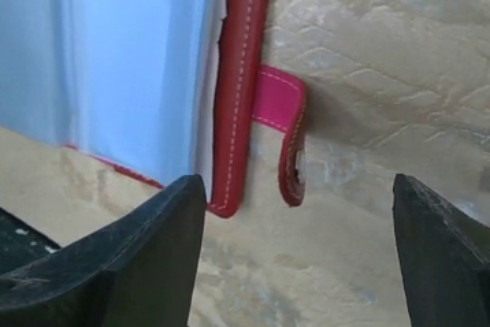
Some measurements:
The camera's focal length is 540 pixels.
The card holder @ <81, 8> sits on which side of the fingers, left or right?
Left.
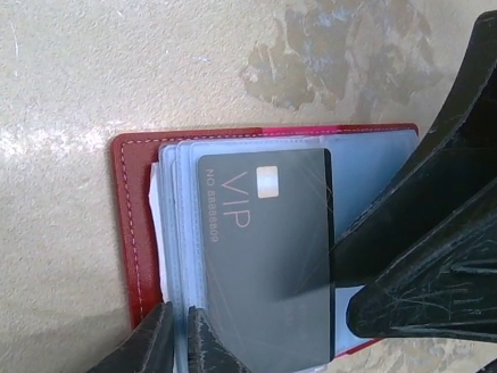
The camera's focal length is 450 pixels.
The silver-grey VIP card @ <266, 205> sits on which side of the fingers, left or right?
Right.
